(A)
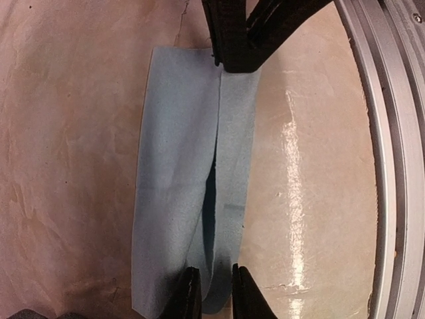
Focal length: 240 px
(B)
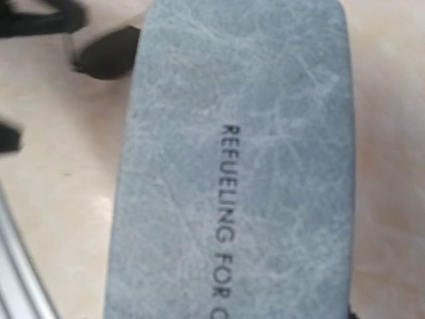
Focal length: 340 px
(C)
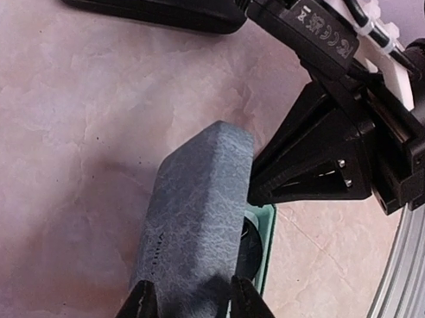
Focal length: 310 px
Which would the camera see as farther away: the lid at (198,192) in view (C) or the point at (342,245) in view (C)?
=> Probably the point at (342,245) in view (C).
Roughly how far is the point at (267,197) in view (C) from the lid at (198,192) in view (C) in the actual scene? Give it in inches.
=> 3.2 inches or so.
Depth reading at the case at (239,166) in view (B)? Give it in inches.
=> It's roughly 3.4 inches from the lens.
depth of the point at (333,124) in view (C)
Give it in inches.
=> That's 5.7 inches.
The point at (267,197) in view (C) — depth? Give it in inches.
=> About 7.2 inches from the camera.
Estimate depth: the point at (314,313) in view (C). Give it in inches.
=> I'd say 8.1 inches.
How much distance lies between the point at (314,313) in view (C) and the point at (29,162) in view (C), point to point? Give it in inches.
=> Around 8.8 inches.
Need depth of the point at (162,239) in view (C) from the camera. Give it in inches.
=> Roughly 4.9 inches.
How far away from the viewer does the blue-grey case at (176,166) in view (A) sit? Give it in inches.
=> It's 4.1 inches away.
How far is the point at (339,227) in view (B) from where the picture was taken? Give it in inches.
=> 3.1 inches, roughly.
